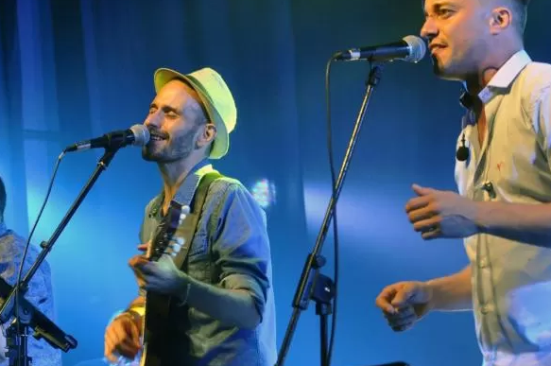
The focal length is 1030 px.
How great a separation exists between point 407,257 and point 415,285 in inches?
112

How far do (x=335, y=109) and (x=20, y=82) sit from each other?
5.90 ft

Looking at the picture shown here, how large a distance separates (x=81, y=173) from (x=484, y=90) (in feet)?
11.0

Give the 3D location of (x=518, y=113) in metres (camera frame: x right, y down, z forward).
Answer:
(0.59, -0.17, 2.53)

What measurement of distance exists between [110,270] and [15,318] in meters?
2.09

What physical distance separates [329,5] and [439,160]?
1047mm

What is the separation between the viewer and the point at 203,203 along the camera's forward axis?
11.0ft

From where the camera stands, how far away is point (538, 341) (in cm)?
235

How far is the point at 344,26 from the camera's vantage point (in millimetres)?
5629

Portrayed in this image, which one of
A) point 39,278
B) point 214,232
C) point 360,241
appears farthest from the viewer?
point 360,241

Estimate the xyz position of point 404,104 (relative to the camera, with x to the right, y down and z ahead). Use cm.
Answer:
(69, -42, 554)

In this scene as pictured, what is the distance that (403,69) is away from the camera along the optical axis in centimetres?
557

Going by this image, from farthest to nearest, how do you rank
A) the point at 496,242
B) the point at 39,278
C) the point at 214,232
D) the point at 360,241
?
1. the point at 360,241
2. the point at 39,278
3. the point at 214,232
4. the point at 496,242

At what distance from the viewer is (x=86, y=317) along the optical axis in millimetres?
5512

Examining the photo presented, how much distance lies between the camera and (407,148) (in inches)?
217

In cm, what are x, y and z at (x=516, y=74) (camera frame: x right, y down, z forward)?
(60, -27, 262)

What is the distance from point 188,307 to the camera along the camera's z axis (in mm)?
3175

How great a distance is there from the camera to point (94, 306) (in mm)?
5524

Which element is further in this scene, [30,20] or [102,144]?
[30,20]

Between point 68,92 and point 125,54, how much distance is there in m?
0.39

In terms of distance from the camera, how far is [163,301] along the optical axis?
3.14 metres

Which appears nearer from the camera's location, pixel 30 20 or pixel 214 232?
pixel 214 232
